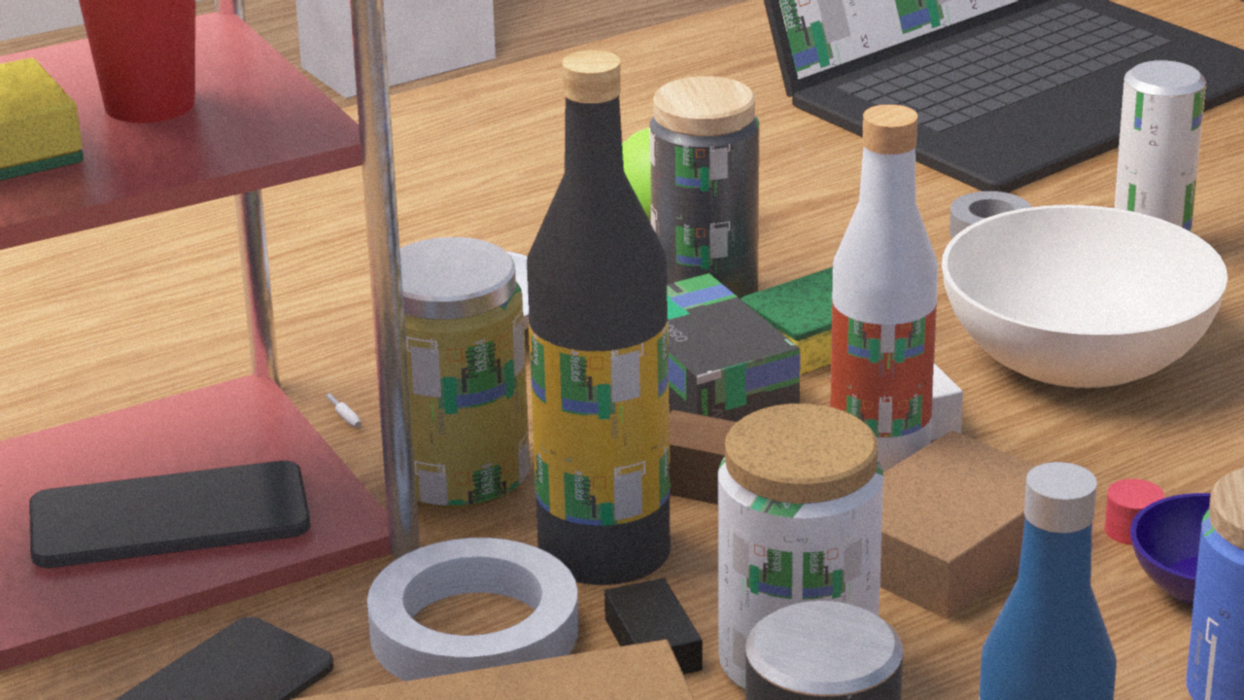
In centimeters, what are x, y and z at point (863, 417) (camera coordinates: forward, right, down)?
(155.4, 14.0, 3.9)

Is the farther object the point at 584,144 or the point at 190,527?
the point at 190,527

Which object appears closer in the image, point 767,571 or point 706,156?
point 767,571

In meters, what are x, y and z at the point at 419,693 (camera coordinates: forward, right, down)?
(1.327, -0.101, 0.170)

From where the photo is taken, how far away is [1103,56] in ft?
6.932

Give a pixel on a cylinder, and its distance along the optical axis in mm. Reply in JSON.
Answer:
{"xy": [1127, 506], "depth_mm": 1516}

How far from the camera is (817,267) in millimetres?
1834

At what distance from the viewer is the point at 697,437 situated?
1.571 m

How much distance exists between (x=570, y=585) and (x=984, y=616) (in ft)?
0.748

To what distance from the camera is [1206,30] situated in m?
2.190

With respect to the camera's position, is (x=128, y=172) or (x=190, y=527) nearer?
(x=128, y=172)

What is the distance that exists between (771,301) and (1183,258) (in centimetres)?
26.8

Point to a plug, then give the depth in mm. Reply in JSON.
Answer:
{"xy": [345, 411], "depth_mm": 1661}

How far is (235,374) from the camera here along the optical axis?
1719mm

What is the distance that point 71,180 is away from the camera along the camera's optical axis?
1.375 meters

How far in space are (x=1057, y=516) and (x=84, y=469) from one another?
68.0cm

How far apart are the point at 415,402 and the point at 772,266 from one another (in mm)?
383

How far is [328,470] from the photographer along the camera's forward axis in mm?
1590

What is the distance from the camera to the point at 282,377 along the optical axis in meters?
1.714
